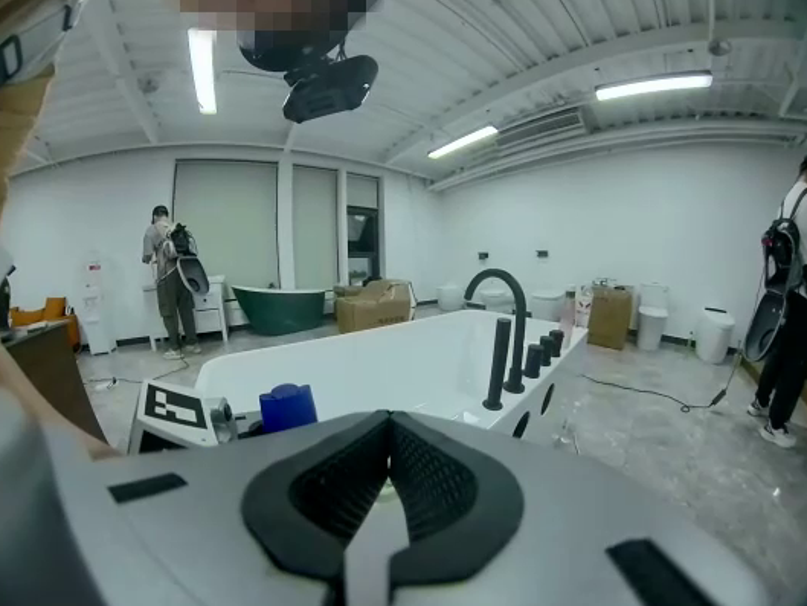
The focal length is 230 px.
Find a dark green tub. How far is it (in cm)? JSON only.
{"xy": [279, 306], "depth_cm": 279.9}
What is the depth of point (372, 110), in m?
2.49
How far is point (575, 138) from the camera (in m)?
2.15
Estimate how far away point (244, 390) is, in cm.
71.8
